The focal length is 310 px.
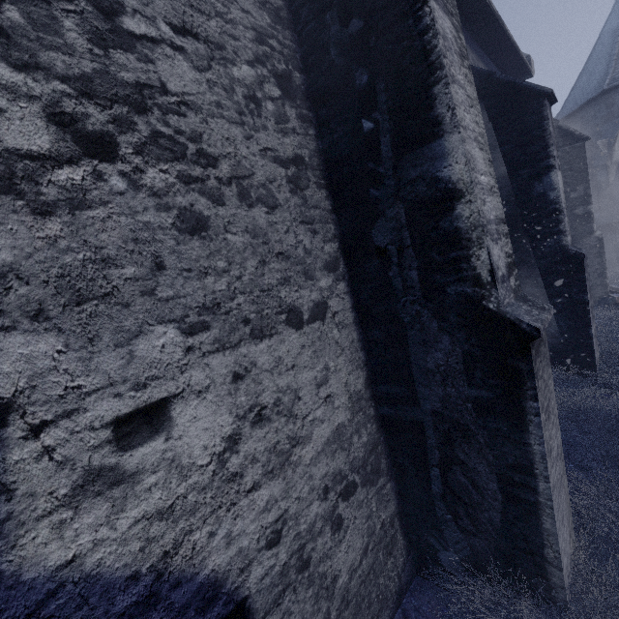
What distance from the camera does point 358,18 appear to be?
2.10 metres

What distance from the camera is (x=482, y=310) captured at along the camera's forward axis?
1.97 metres

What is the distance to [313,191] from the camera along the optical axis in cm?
239

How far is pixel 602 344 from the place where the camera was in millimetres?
5871

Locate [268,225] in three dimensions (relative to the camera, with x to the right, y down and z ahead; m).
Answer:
(-0.27, -0.55, 2.04)

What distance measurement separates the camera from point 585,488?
280 centimetres

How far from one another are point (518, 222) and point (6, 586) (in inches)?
263

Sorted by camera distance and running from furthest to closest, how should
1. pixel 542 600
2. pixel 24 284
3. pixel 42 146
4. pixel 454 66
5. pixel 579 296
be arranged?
pixel 579 296 > pixel 542 600 > pixel 454 66 > pixel 42 146 > pixel 24 284

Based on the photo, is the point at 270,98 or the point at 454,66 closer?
the point at 454,66

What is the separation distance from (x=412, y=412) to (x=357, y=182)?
6.11 feet

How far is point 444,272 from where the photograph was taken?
2.07 metres

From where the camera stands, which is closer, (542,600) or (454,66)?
(454,66)

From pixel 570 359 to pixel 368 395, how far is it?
4.68m

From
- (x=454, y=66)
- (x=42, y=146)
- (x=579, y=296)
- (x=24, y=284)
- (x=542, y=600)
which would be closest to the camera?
(x=24, y=284)

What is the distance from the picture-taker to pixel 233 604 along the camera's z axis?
5.30 ft

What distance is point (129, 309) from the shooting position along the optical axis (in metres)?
1.41

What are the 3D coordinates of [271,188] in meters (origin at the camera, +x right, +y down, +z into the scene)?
(-0.26, -0.82, 2.09)

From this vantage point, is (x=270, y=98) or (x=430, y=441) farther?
(x=430, y=441)

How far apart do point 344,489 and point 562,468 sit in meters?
1.61

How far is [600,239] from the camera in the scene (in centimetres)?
844

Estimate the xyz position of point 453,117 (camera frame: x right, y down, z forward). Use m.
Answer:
(0.86, -1.14, 1.84)

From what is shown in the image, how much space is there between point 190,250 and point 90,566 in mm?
1411

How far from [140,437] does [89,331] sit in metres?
0.52
